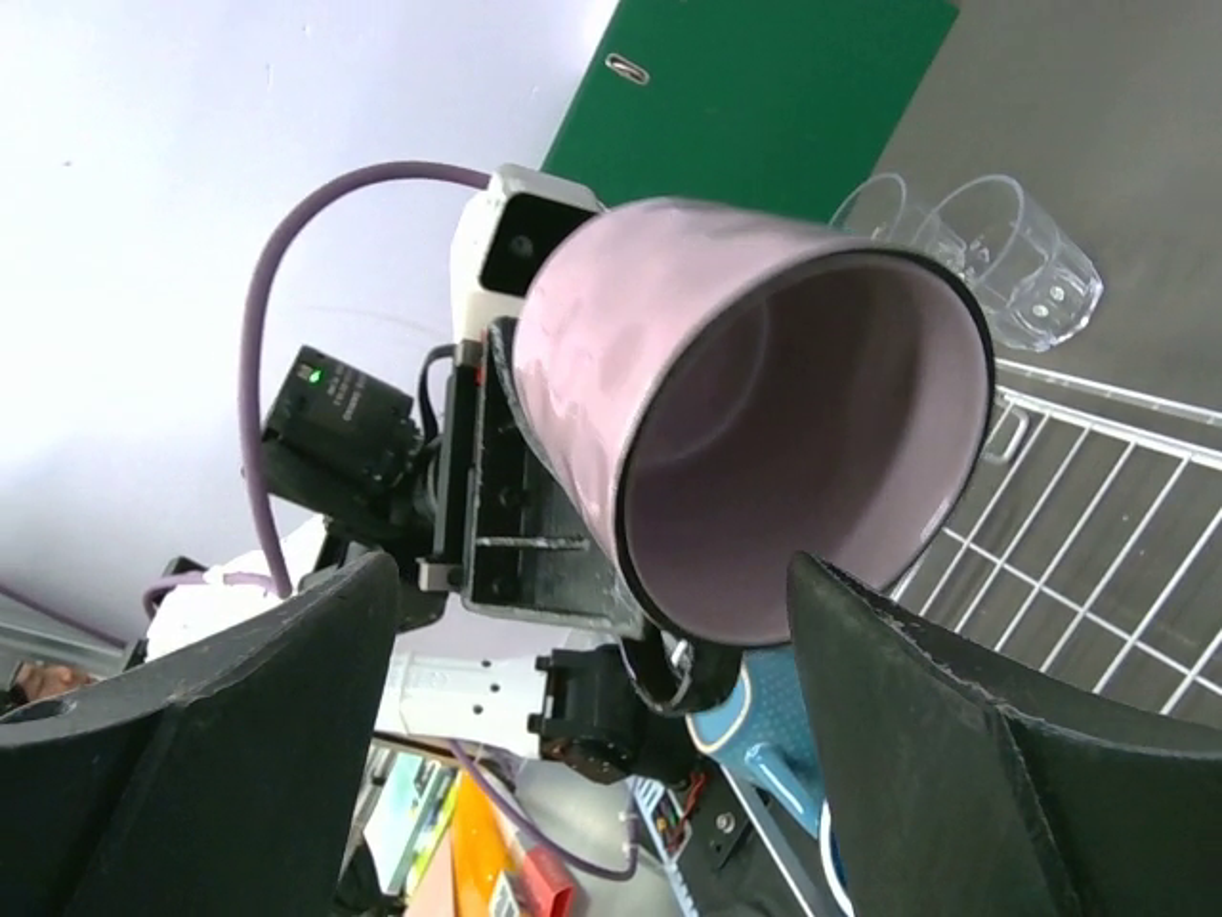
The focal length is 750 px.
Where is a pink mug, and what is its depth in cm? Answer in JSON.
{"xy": [753, 390], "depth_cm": 20.0}
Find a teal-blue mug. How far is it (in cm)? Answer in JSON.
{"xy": [757, 734], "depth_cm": 36.5}
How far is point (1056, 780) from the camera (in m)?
0.061
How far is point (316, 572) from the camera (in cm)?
39.5
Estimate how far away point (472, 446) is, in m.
0.265
